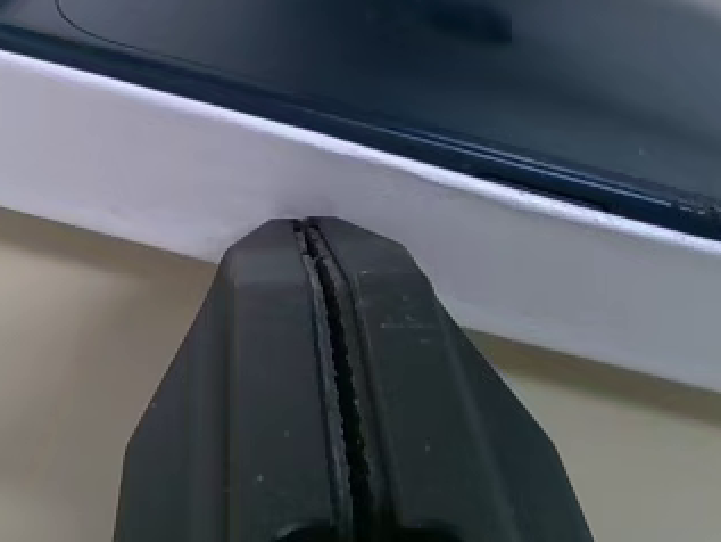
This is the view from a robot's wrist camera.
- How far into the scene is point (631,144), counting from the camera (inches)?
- 4.5 inches
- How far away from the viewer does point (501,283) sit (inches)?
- 4.1 inches
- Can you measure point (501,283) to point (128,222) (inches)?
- 1.7 inches
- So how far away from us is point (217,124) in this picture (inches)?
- 3.6 inches
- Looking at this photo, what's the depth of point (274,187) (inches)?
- 3.7 inches
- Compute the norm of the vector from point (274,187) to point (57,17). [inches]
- 1.3 inches
